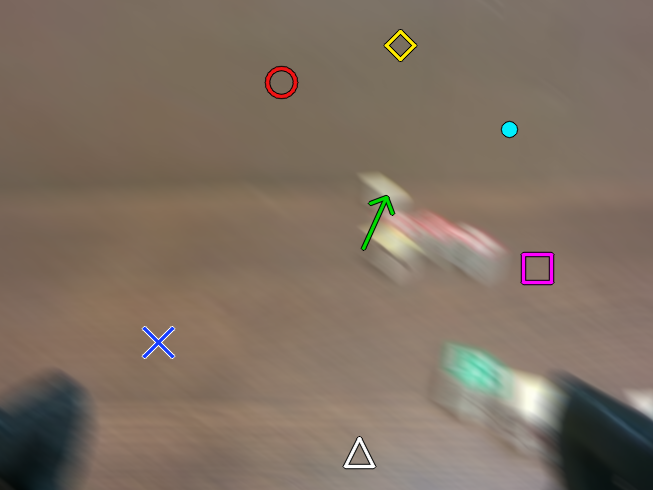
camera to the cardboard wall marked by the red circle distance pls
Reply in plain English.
Around 55.4 cm.
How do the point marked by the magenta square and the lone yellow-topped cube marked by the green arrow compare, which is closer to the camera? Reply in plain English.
The point marked by the magenta square is the nearer one.
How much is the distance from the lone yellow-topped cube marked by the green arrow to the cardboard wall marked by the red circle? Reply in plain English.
It comes to 19.9 cm.
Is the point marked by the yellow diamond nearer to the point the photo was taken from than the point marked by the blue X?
no
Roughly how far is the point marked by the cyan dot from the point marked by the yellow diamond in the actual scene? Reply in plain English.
Somewhere around 18.3 cm.
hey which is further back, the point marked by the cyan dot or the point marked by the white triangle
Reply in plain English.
The point marked by the cyan dot is further.
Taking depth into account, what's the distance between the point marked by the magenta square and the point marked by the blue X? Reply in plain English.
About 35.4 cm apart.
